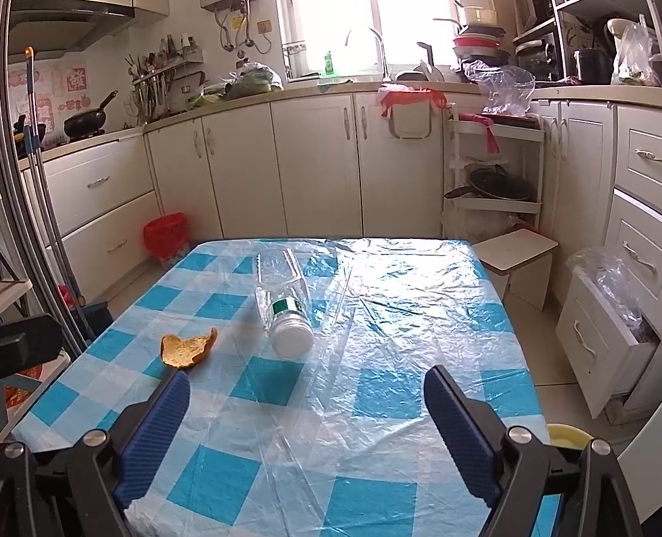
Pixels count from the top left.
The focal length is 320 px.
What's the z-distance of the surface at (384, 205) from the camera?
1.39m.
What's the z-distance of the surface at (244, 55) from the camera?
1.61m.
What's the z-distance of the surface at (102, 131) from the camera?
1.28m.
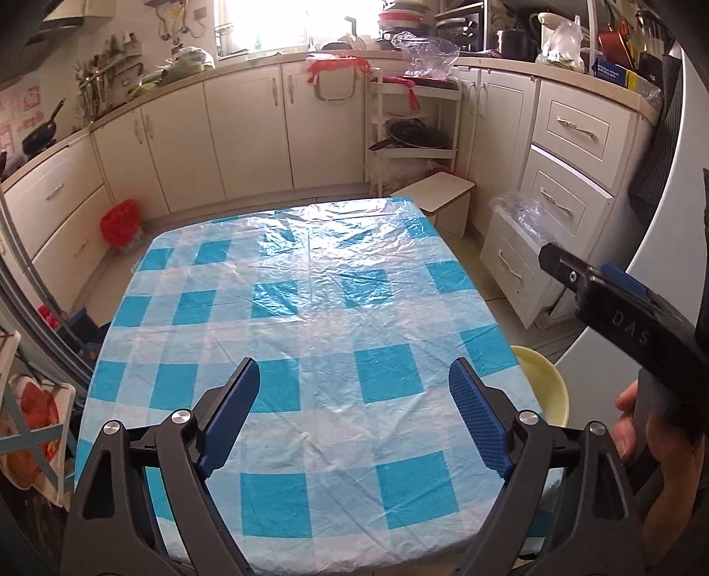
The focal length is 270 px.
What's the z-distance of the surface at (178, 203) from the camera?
1.22m.
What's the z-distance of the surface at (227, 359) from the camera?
0.25m.
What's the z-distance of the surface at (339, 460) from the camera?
0.18m.
